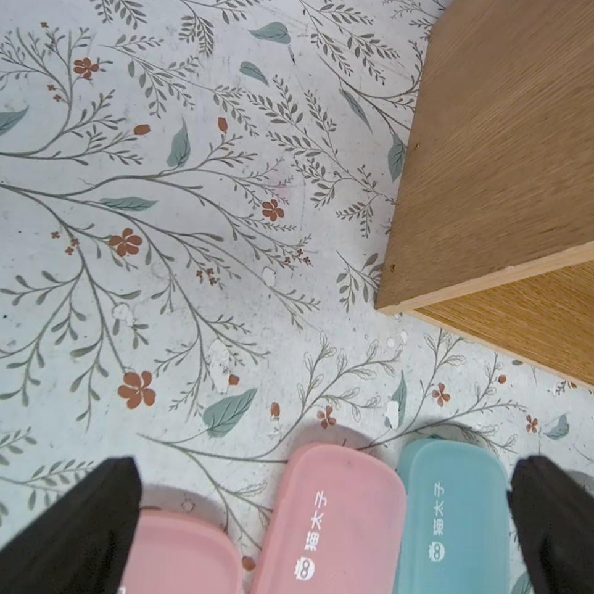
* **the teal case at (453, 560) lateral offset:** right: 67 mm
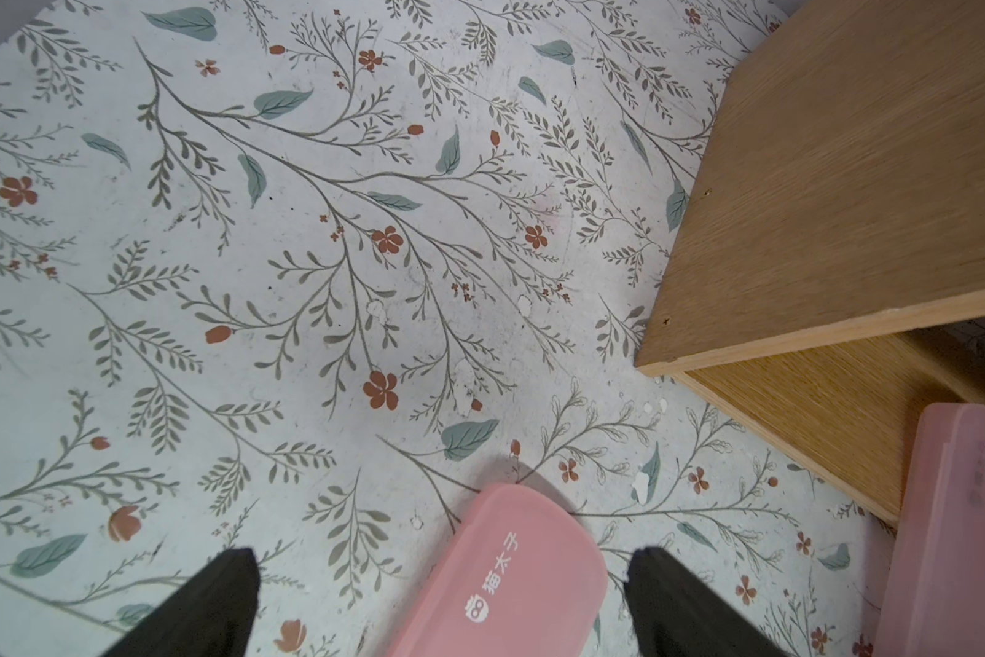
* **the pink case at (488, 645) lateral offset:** right: 16 mm
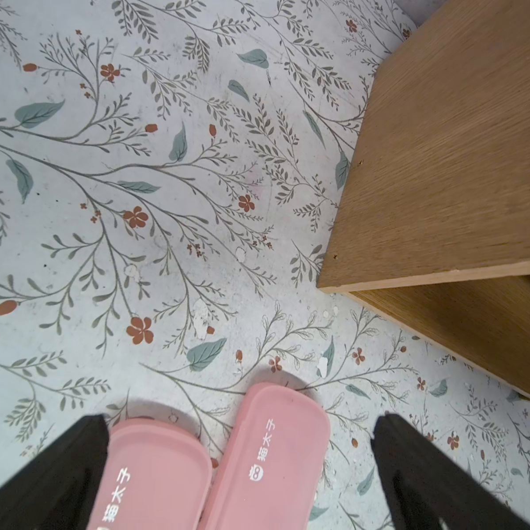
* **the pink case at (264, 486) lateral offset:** right: 11 mm
